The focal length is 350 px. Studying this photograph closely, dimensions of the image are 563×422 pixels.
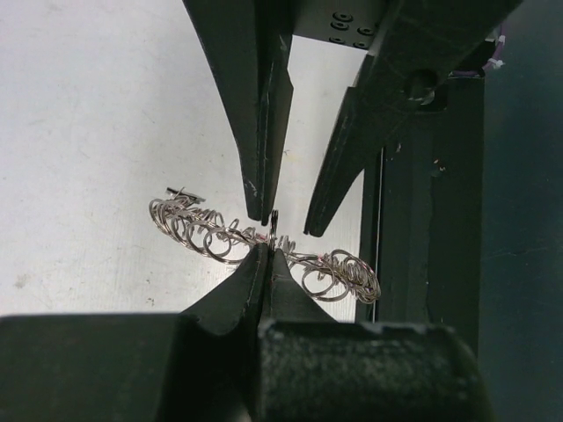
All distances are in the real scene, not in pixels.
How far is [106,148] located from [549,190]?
60.4cm

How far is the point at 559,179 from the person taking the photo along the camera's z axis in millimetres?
467

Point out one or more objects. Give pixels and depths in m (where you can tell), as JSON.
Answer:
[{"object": "keyring", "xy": [207, 236]}, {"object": "counter", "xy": [89, 132], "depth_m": 0.467}]

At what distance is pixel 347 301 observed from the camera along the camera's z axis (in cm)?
45.1

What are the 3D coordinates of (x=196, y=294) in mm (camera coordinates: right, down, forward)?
(-108, 104, 449)

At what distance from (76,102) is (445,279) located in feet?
1.810

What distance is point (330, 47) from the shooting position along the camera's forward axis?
0.480m

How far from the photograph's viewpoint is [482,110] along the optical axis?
18.60 inches

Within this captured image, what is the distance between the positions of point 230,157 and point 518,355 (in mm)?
459

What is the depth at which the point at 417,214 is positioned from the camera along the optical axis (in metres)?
0.460

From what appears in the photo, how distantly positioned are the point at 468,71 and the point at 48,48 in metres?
0.586

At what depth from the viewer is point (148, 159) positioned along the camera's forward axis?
1.523 feet

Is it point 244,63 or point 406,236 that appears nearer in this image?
point 244,63

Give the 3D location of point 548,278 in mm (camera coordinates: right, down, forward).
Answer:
(358, 84, 455)

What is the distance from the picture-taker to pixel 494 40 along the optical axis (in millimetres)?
478

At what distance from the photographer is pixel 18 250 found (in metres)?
0.452

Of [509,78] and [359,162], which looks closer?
[359,162]
